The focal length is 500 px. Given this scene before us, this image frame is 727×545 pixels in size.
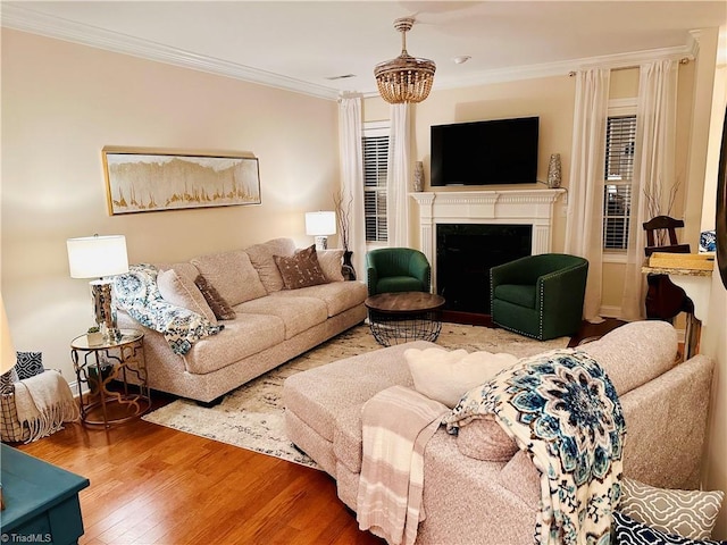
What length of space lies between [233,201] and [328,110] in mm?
2092

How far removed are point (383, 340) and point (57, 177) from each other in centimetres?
292

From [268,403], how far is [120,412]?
103cm

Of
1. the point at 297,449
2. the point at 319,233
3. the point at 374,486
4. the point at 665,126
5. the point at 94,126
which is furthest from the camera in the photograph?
the point at 319,233

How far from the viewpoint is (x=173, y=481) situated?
2.63m

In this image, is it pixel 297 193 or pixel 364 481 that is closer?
pixel 364 481

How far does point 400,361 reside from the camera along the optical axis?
2889 mm

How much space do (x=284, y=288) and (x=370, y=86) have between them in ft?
9.06

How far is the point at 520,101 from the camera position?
542 cm

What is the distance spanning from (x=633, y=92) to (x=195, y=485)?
5.04m

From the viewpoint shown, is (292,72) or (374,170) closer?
(292,72)

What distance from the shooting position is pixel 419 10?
3.38m

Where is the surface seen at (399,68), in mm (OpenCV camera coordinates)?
(232, -1324, 3270)

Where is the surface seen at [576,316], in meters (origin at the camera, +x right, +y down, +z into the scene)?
(1.99, 0.41, 4.71)

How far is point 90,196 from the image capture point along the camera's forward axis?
12.2 feet

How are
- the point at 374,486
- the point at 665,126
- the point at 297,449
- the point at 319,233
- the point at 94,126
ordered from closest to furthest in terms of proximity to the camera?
the point at 374,486, the point at 297,449, the point at 94,126, the point at 665,126, the point at 319,233

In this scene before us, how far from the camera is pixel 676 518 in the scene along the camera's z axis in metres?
1.48

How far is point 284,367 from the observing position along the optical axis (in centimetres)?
419

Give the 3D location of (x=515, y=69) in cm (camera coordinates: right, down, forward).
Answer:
(159, -212, 527)

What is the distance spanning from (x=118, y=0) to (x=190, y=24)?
0.57 m

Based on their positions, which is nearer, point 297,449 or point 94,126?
point 297,449

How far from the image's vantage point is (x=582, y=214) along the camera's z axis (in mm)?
5148

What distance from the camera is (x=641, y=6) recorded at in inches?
135
